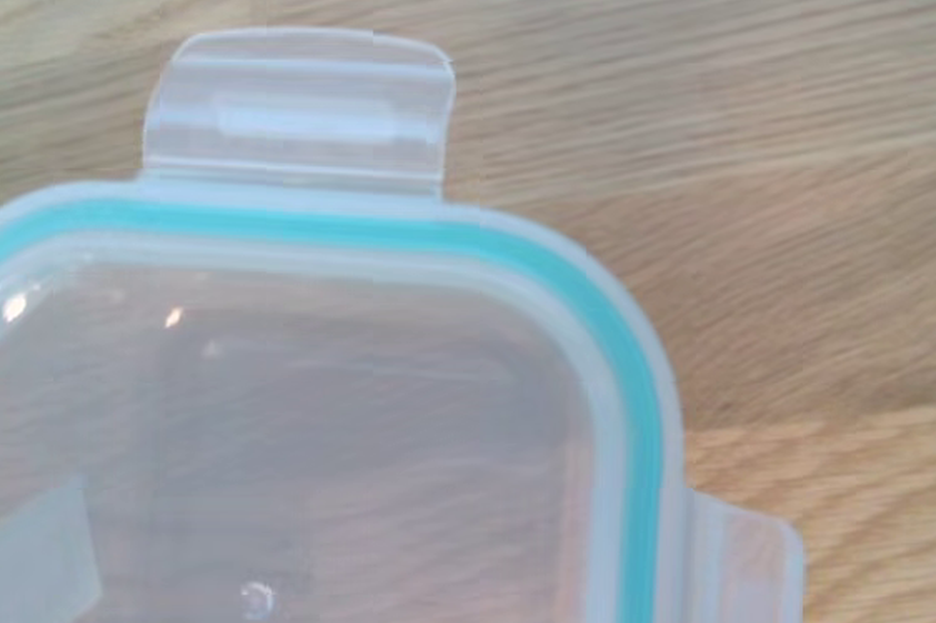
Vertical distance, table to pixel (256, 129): 0.00 metres.
